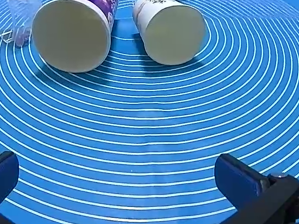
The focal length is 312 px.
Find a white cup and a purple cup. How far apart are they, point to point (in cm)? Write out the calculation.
White cup: pixel (170, 28), depth ≈ 30.6 cm
Purple cup: pixel (77, 26), depth ≈ 29.4 cm
Offset across the image ≈ 9.1 cm
Depth offset = 30.6 - 29.4 = 1.2 cm
Distance = √(offset across the image² + depth offset²) = √(9.1² + 1.2²) = 9.2 cm
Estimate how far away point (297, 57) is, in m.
0.344
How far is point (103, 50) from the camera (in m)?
0.303
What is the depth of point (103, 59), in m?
0.309
